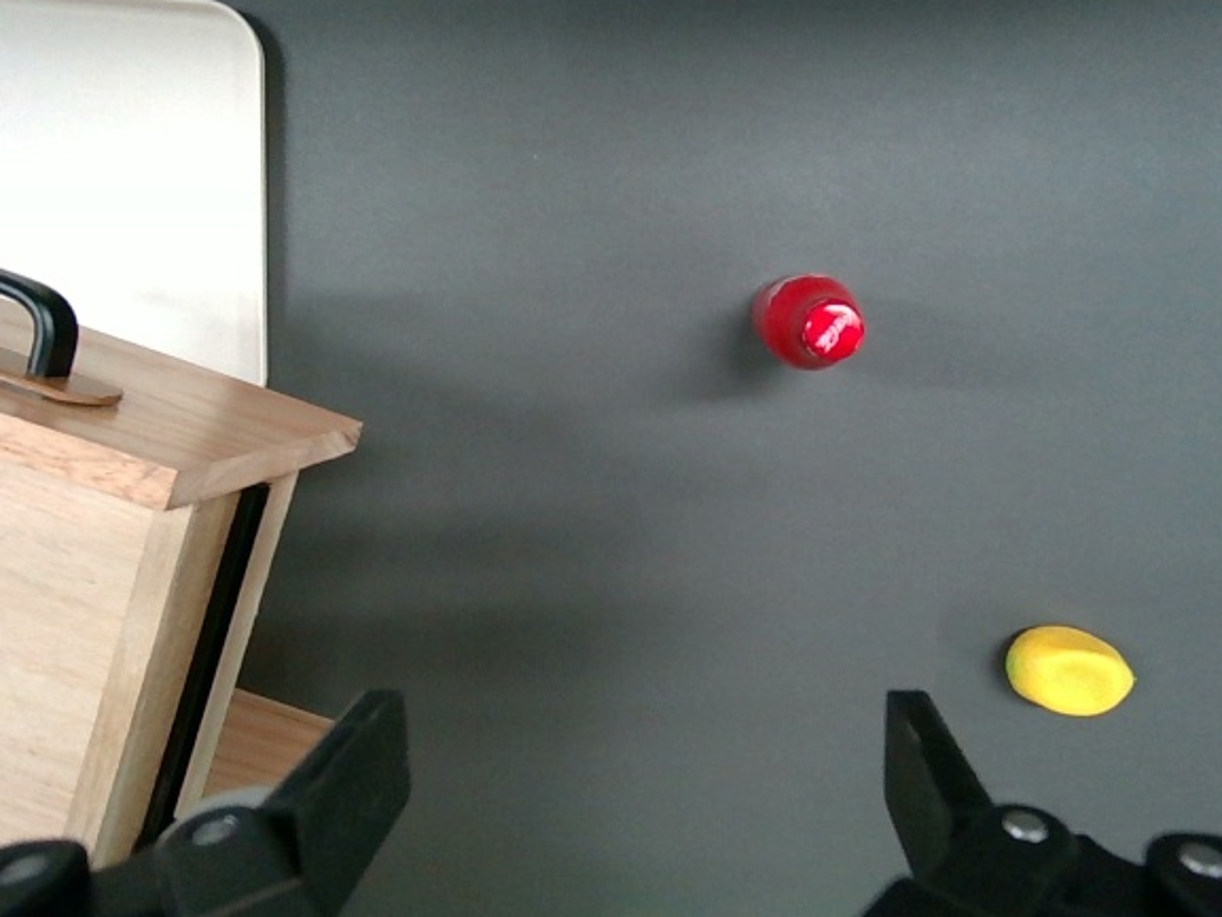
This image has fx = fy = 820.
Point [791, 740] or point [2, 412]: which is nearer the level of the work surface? Point [791, 740]
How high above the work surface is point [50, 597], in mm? Around 248 mm
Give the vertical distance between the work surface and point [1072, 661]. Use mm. Around 33 mm
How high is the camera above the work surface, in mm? Around 556 mm
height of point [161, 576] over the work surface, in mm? Around 278 mm
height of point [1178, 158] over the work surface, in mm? Around 0 mm
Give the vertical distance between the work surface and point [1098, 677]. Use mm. Around 35 mm
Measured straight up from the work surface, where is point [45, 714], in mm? Around 245 mm
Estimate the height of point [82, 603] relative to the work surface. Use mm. Around 250 mm
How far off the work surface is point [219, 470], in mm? Around 277 mm
